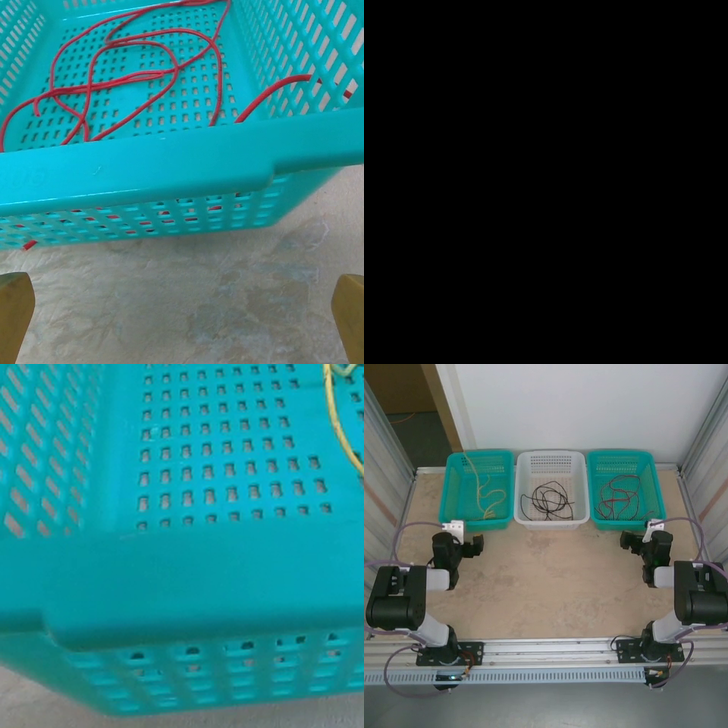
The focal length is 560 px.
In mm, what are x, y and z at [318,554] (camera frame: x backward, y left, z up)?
(-66, -17, -1)

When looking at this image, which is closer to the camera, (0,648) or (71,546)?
(71,546)

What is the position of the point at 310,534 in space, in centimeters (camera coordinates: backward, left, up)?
(-6.7, -1.6, 0.1)

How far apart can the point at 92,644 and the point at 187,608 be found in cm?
1.3

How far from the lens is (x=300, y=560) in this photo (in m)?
0.066

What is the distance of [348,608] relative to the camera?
6.4 centimetres

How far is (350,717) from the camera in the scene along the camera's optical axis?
0.524 feet

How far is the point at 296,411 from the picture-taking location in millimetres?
260

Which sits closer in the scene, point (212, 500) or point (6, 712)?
point (6, 712)

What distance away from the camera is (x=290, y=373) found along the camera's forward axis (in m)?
0.283

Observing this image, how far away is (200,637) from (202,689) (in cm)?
7.7

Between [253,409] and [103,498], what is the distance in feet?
0.284

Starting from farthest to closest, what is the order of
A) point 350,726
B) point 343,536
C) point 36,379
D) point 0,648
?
point 36,379 > point 350,726 > point 0,648 > point 343,536

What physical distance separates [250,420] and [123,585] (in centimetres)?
20.6

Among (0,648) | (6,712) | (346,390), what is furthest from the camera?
(346,390)

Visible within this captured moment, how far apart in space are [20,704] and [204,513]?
96mm

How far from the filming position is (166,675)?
126 millimetres

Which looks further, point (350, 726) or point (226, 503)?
point (226, 503)

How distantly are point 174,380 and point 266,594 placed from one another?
24.2 centimetres

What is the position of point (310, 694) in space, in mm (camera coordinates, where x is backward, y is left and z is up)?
(-156, -37, -43)

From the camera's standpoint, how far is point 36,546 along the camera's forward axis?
7.1 cm

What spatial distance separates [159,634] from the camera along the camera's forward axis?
6.8 centimetres

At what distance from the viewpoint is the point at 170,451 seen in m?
0.251
